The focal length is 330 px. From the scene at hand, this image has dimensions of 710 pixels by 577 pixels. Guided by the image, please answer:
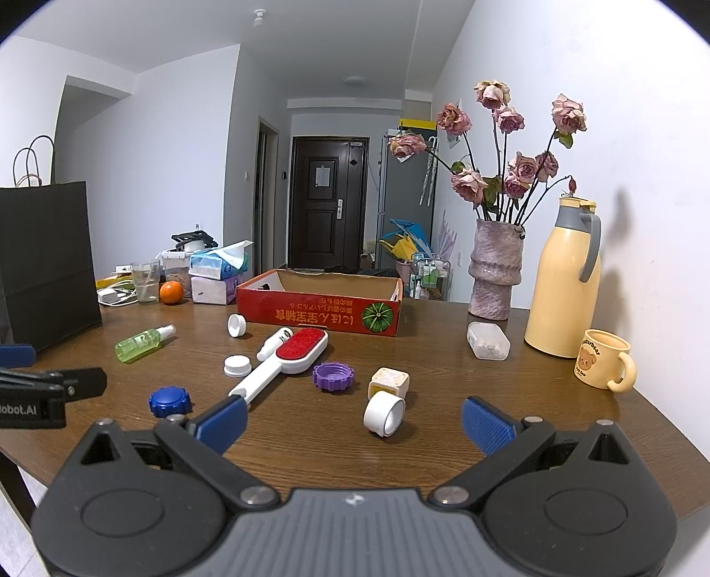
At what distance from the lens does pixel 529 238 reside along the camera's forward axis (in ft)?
3.645

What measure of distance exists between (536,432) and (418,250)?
2.879 m

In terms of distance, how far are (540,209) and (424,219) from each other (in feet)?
7.781

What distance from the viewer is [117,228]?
2.885 metres

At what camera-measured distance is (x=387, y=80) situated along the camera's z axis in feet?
11.207

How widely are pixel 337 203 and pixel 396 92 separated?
1988 mm

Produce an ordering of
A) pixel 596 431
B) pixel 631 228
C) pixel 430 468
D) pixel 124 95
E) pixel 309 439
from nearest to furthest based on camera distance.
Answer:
pixel 596 431
pixel 430 468
pixel 309 439
pixel 631 228
pixel 124 95

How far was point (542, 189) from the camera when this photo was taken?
0.976 meters

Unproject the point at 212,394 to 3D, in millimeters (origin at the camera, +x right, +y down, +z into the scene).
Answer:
(-193, 99, 407)

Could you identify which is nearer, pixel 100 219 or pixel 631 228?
pixel 631 228

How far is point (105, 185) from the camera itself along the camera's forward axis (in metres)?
2.726

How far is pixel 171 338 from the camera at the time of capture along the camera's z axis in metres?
0.567

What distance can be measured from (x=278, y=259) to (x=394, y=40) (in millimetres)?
3494

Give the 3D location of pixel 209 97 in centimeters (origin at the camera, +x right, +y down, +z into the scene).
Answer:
(-144.8, -220.1, 248.5)

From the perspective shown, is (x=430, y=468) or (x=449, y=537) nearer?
(x=449, y=537)

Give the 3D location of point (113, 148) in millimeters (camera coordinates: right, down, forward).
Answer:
(-2737, -1938, 2598)

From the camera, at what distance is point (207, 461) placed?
65 mm

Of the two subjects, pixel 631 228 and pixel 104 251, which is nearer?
pixel 631 228

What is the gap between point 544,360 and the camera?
567 mm

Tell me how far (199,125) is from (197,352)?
3117 mm

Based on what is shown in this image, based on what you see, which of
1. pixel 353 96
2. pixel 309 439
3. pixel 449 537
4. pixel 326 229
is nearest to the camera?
pixel 449 537

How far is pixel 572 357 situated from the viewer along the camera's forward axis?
0.572 meters

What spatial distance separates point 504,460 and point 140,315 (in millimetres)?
821
